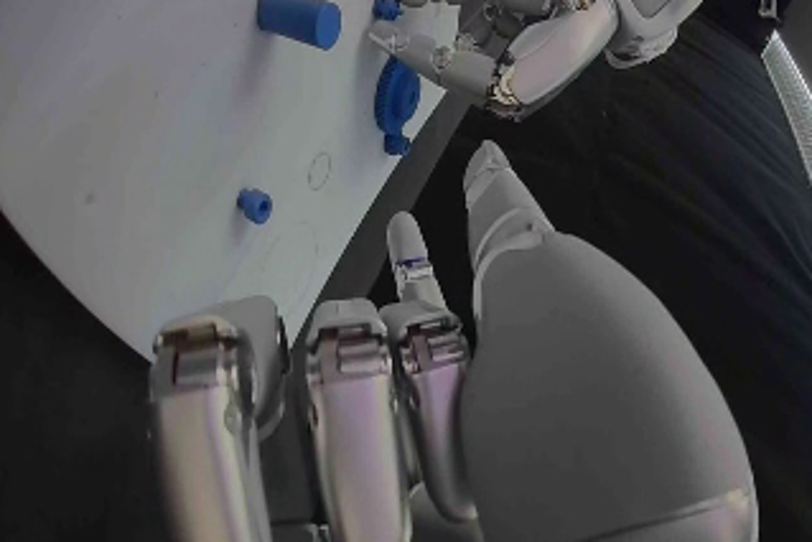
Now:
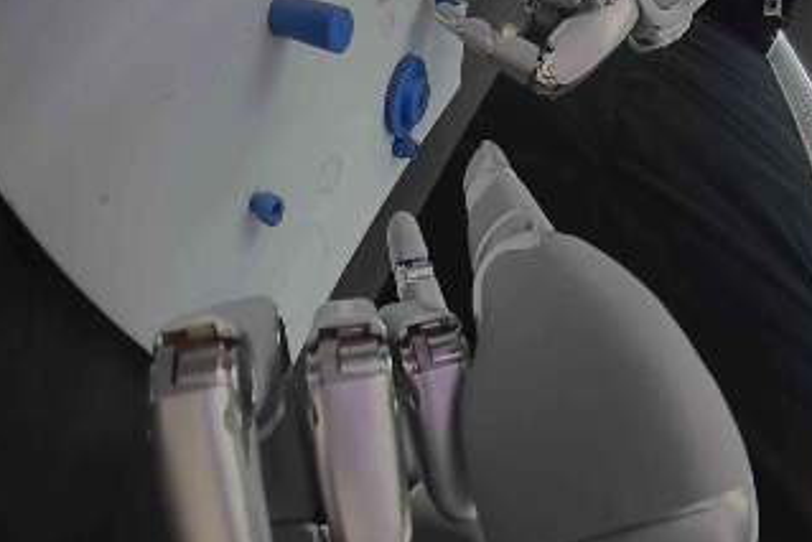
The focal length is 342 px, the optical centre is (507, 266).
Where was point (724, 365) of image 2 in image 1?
[716, 363]
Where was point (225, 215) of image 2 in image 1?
[212, 213]
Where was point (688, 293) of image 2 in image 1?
[681, 292]
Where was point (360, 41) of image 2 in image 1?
[348, 37]
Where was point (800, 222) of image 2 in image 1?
[793, 222]
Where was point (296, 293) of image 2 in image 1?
[286, 292]
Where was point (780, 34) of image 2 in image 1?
[774, 35]
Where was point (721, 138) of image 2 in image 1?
[715, 137]
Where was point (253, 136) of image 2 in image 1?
[240, 132]
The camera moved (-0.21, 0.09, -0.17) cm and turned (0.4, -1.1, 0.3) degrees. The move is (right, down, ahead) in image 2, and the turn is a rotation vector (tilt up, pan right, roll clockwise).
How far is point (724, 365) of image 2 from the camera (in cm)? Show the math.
Match in image 1: (716, 363)
Lens distortion: too large to triangulate
Depth by eye ≈ 80.4 cm
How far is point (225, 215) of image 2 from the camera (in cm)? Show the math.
Match in image 1: (212, 213)
Lens distortion: too large to triangulate
Depth by eye ≈ 12.6 cm
